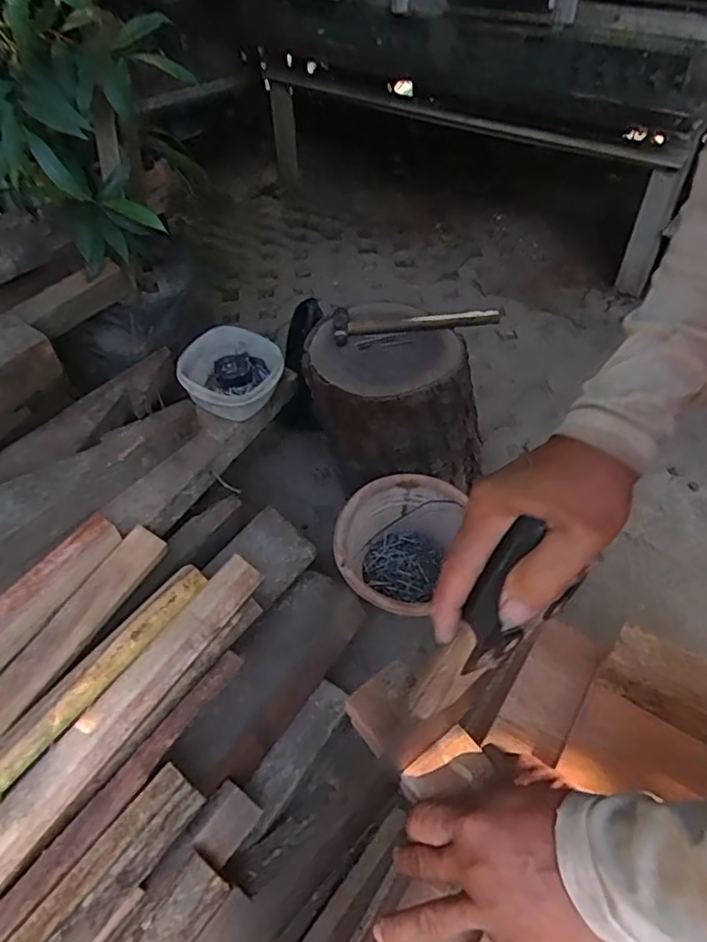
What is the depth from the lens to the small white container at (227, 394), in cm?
105.1
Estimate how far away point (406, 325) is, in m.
1.006
